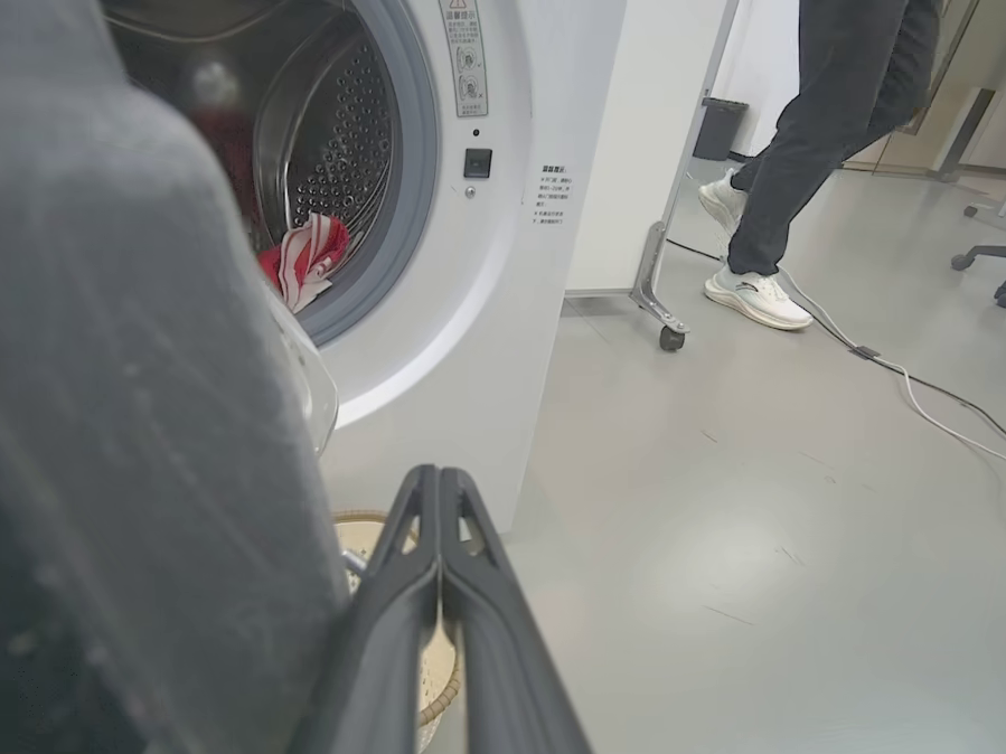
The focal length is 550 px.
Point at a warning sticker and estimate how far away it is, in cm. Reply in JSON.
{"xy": [554, 182], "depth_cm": 39.8}
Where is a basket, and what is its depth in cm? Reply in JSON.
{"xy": [360, 524], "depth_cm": 51.3}
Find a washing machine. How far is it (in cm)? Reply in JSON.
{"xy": [395, 115], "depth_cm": 36.5}
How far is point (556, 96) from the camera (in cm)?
36.2
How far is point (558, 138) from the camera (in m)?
0.379
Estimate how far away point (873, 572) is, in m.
0.686
